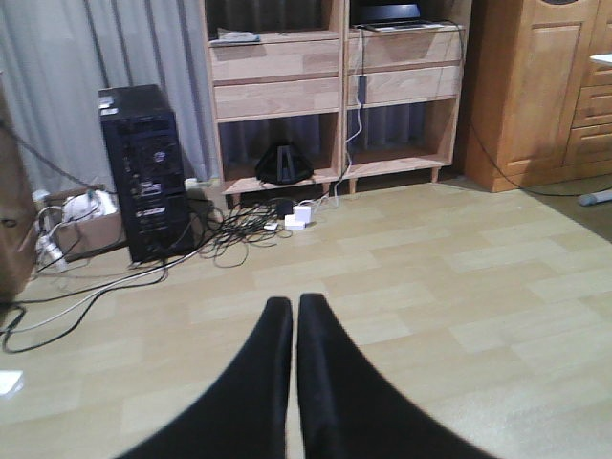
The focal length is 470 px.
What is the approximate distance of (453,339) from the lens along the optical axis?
1428mm

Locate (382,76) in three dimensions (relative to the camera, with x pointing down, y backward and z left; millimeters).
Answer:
(-594, -2104, -377)

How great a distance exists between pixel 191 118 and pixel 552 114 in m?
1.721

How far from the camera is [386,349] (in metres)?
1.399

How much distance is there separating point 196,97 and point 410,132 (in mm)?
1206

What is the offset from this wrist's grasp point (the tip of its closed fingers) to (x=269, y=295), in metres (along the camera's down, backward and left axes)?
(0.270, -1.528, 0.099)

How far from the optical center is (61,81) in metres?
2.140

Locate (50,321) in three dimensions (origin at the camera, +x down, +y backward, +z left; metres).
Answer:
(0.368, -1.568, 0.814)

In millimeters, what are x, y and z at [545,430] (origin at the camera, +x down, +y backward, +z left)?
(526, -1140, -589)

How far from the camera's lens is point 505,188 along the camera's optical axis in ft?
7.676

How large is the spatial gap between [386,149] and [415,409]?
259.1cm

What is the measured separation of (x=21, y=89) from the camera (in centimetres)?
211.1

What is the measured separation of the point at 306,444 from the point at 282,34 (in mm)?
2093

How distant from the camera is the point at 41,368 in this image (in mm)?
1381

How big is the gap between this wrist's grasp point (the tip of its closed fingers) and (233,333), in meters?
1.422

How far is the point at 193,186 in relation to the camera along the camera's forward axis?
8.148 feet

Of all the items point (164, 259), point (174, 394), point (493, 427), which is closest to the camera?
point (493, 427)

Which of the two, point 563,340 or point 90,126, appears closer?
point 563,340

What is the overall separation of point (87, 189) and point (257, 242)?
2.472 ft

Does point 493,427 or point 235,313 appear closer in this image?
point 493,427

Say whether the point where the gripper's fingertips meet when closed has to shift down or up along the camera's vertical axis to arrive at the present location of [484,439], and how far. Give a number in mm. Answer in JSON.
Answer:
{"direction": "down", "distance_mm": 509}

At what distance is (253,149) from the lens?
2.490 metres

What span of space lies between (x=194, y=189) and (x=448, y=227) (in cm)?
126.4

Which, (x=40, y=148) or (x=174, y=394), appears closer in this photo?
(x=174, y=394)

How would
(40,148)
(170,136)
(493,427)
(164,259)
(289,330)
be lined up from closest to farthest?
(289,330) < (493,427) < (170,136) < (164,259) < (40,148)

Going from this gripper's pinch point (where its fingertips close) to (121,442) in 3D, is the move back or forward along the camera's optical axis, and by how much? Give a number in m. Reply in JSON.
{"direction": "forward", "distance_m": 1.031}

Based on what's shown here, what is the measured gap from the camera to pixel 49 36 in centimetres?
205.4
